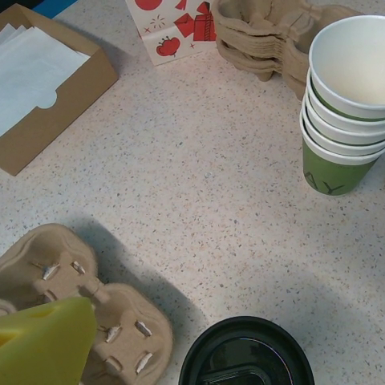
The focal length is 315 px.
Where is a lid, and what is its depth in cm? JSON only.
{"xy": [246, 353], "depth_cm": 20.2}
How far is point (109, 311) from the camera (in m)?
0.317
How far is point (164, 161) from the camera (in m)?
0.413
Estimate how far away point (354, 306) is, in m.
0.317
